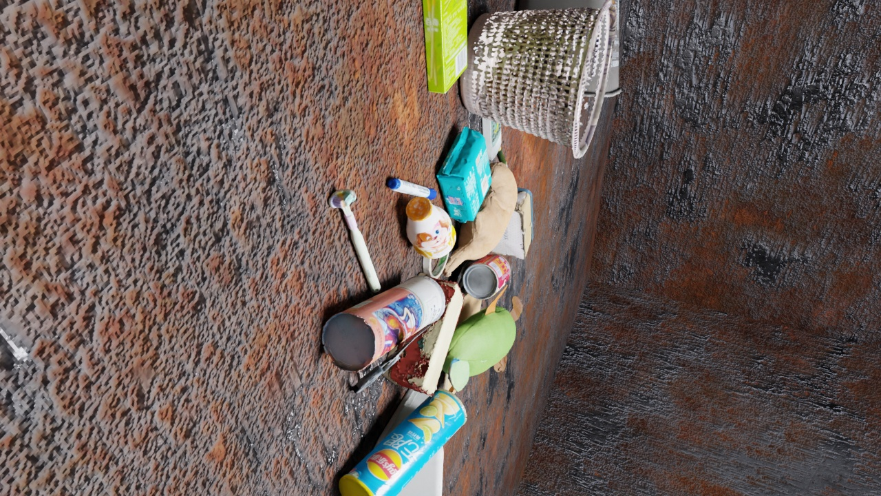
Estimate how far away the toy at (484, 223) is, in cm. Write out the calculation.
Edge pixels: (505, 163), (447, 276)
Real size ≈ 22.1 cm
Size in the image = √((505 - 447)² + (276 - 163)²) = 127 px
Focal length ≈ 630 px
Depth = focal length × real size / size in the image = 630 × 22.1 / 127 = 109.6 cm
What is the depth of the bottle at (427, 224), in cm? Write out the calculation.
Edge pixels: (426, 198), (426, 258)
Real size ≈ 8.2 cm
Size in the image = 258 - 198 = 60 px
Depth = focal length × real size / size in the image = 630 × 8.2 / 60 = 86.1 cm
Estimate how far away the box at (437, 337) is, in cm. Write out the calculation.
Edge pixels: (443, 280), (409, 388)
Real size ≈ 17.1 cm
Size in the image = √((443 - 409)² + (388 - 280)²) = 113 px
Depth = focal length × real size / size in the image = 630 × 17.1 / 113 = 95.3 cm
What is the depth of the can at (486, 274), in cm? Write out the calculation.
Edge pixels: (464, 291), (506, 259)
Real size ≈ 9.5 cm
Size in the image = √((506 - 464)² + (291 - 259)²) = 53 px
Depth = focal length × real size / size in the image = 630 × 9.5 / 53 = 112.9 cm
